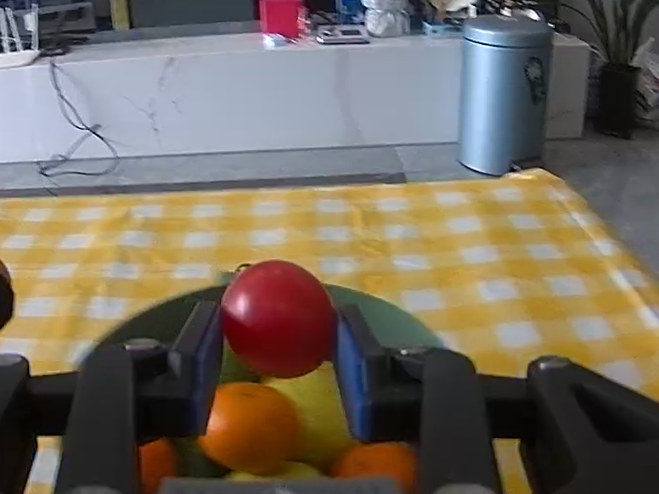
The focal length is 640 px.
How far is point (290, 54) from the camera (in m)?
1.80
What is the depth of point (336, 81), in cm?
183.1
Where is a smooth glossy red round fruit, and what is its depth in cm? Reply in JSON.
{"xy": [278, 318], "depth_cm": 13.7}
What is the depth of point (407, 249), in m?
0.56
